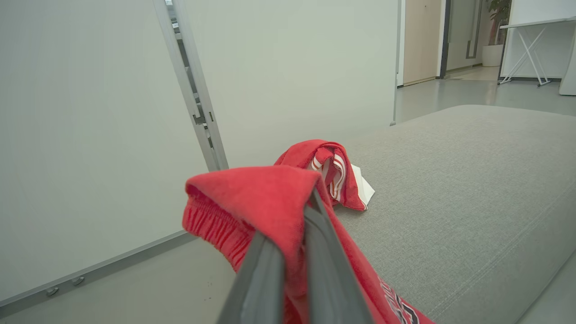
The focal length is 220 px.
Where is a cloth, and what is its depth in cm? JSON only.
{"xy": [318, 155], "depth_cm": 35.7}
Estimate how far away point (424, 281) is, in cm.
27.0
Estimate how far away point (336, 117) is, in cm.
105.1
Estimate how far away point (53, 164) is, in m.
0.632
